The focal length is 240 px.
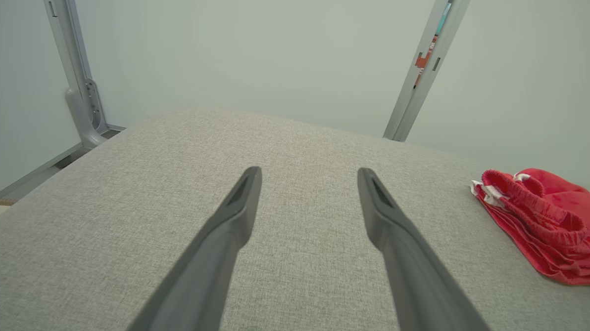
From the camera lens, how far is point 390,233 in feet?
0.244

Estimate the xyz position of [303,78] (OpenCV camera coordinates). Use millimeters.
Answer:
(26, -253, 694)

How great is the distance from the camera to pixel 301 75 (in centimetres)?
68.9

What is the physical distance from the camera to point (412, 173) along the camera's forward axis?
344 millimetres

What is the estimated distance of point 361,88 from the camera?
2.251 ft

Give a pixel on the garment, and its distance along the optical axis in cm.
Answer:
(549, 224), 22.6 cm

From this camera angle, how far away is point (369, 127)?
2.448ft

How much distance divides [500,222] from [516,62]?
0.576 meters

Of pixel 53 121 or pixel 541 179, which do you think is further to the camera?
pixel 53 121

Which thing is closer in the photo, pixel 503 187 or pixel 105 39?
pixel 503 187

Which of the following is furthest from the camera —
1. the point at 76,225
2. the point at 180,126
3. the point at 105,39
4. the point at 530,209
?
the point at 105,39

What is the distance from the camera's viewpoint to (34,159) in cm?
60.4

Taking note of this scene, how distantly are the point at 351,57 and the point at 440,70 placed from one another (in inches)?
9.58

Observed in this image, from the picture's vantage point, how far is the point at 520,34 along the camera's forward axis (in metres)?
0.559

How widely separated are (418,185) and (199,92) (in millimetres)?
689

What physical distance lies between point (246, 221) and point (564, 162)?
3.570 ft

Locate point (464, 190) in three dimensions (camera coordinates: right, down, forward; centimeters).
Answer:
(23.6, 3.6, 32.6)

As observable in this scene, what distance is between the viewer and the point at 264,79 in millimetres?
710
